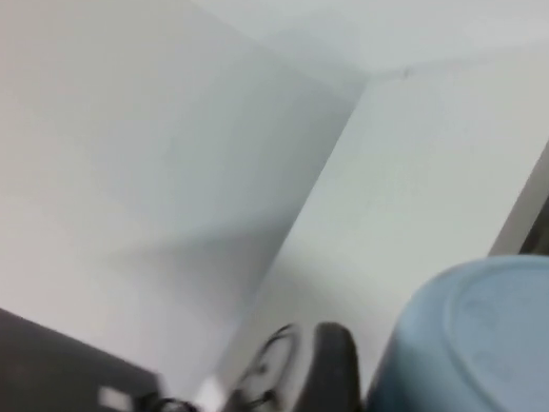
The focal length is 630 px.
[request] Work out how far the point at (x=226, y=322) is from the camera's viewpoint.
[reply] Around 4.6 feet
[request] Camera distance of the point at (x=15, y=90)?
[reply] Around 4.0 feet
[request] Need to know if the point at (x=12, y=91) is further from the camera than the point at (x=23, y=392).
[reply] Yes
